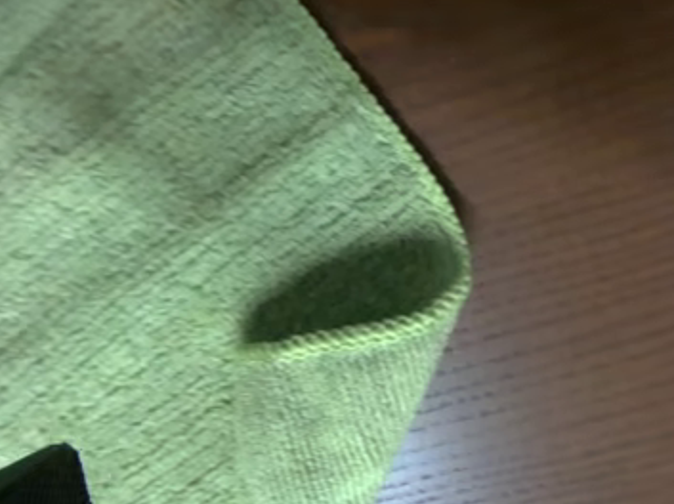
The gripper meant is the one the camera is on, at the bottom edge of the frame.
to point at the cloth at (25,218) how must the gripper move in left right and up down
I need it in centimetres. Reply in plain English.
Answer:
8.4cm left and 2.2cm up should do it.
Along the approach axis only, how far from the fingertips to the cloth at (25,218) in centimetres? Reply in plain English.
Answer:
The cloth at (25,218) is 6.6cm ahead.
